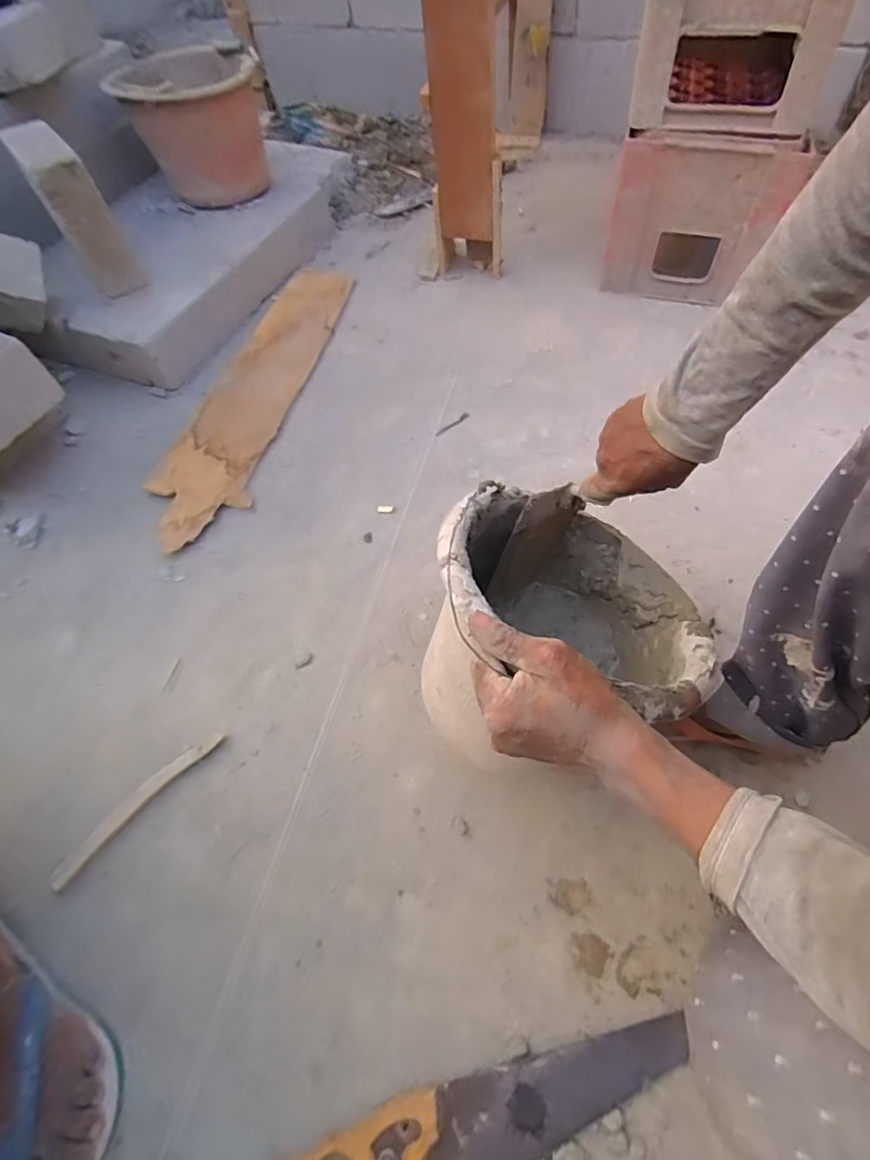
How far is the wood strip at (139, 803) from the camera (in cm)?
56.8
